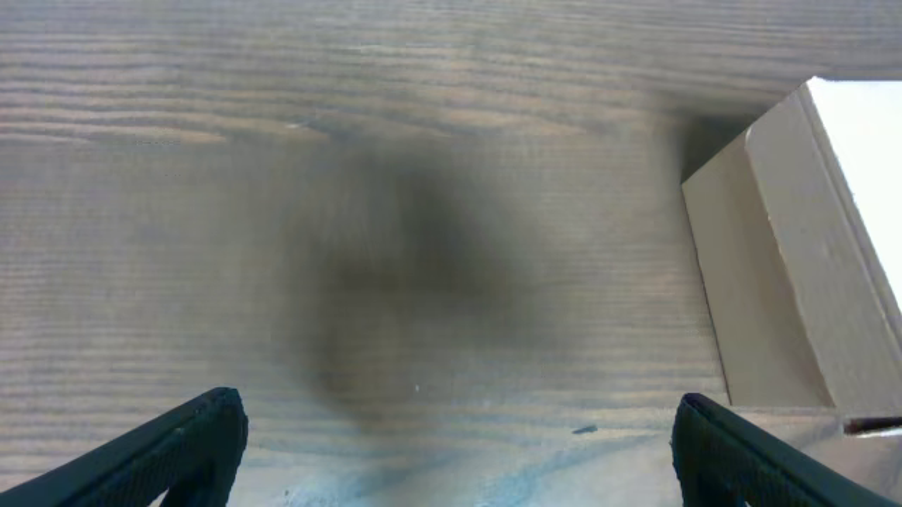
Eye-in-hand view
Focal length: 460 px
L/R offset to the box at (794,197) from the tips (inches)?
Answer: Estimate: 5.9 in right.
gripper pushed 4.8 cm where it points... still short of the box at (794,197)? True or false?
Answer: true
